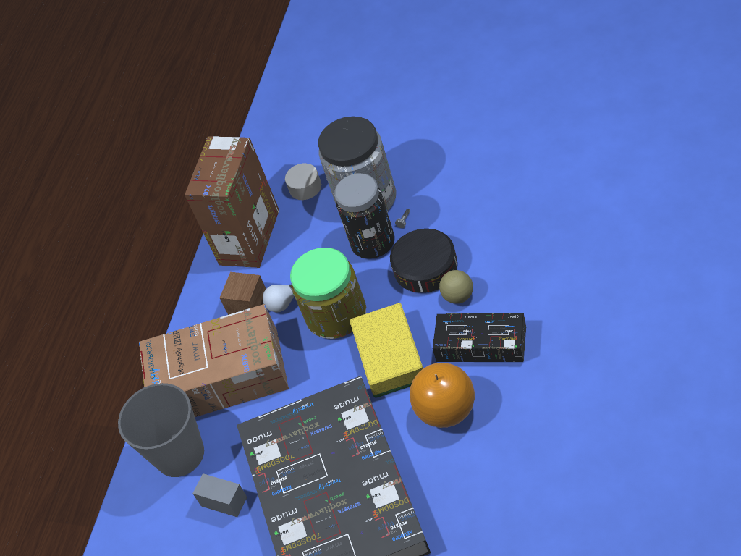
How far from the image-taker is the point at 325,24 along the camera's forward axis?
2012mm

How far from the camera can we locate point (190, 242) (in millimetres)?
2801

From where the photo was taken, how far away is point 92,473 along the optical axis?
2489 millimetres

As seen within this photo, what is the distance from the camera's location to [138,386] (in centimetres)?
259.3

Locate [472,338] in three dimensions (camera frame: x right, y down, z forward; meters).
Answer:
(0.124, 0.074, 1.558)

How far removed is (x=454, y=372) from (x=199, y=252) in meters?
0.464

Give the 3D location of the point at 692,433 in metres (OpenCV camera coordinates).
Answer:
(0.367, 0.177, 1.456)

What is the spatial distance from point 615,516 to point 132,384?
1406 mm

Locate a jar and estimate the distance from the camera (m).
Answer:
(364, 216), 1.631 m

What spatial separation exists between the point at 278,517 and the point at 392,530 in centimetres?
13.5

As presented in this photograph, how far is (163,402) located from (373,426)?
0.853ft

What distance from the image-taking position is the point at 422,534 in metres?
1.413

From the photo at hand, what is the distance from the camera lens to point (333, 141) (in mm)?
1673

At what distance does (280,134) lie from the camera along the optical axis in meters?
1.885

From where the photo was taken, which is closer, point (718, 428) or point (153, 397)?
point (718, 428)

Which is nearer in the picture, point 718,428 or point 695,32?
point 718,428

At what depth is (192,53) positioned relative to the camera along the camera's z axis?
3183 mm

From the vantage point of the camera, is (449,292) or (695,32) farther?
(695,32)
